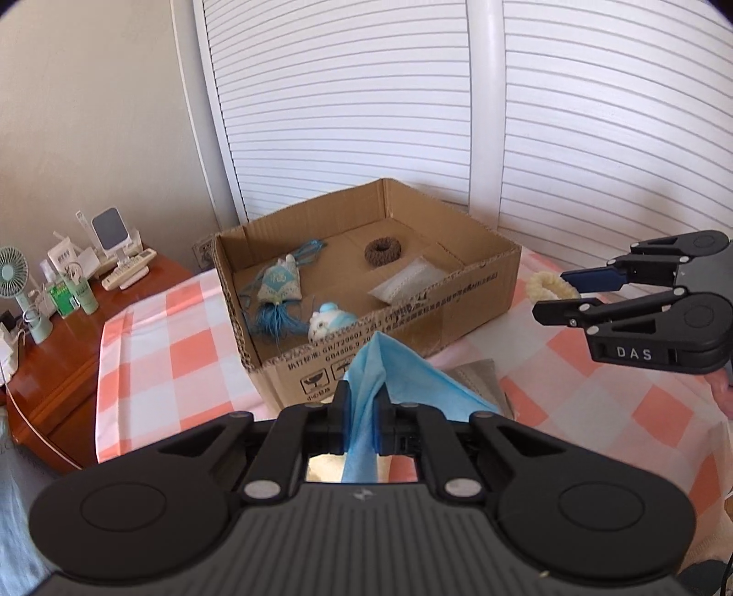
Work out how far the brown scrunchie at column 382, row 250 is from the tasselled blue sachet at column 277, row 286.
Best guess: 138 mm.

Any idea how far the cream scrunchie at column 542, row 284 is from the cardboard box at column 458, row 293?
Roughly 70 mm in a straight line.

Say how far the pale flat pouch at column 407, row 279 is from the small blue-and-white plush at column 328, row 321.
About 104 mm.

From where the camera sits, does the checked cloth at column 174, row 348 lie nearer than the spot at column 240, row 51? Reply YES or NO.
YES

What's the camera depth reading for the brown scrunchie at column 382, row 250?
Depth: 411 mm.

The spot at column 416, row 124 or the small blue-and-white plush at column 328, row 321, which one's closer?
It's the small blue-and-white plush at column 328, row 321.

